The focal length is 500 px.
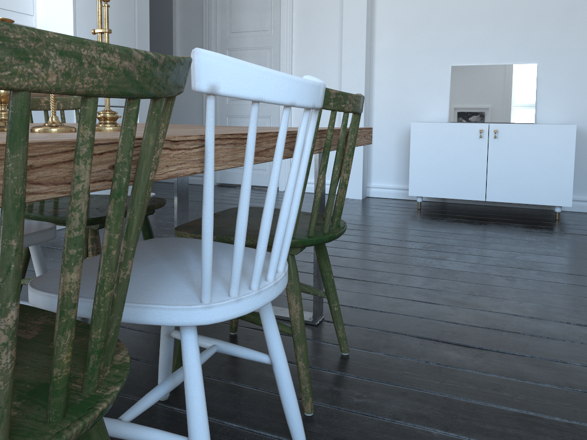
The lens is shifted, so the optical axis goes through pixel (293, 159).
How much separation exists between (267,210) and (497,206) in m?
4.04

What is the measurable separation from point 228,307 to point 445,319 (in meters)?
1.31

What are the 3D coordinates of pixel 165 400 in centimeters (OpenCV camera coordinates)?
(-34, 63, 133)

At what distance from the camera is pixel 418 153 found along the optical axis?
415 centimetres

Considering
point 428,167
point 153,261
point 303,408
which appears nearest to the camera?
point 153,261

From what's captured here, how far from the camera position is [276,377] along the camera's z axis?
1.13m

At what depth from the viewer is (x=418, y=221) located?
3.75 m

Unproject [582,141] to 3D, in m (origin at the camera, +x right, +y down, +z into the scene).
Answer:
(2.40, -0.15, 4.19)

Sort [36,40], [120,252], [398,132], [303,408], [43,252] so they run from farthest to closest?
[398,132] > [43,252] > [303,408] > [120,252] > [36,40]

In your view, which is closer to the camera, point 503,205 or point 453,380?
point 453,380

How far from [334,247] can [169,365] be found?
174cm

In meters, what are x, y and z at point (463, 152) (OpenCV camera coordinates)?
(1.35, -0.06, 4.02)

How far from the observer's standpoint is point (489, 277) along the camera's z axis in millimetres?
2425

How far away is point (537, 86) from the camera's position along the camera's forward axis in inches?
169

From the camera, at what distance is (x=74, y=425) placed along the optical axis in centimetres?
49

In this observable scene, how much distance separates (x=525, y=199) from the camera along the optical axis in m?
3.87

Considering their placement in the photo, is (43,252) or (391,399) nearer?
(391,399)

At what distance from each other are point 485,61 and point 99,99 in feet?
10.5

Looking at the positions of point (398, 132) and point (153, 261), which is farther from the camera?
point (398, 132)

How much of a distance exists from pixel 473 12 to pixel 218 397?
4.06 meters

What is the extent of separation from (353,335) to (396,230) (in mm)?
1763

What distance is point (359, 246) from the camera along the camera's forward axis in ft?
9.77

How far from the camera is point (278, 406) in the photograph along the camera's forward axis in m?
1.31
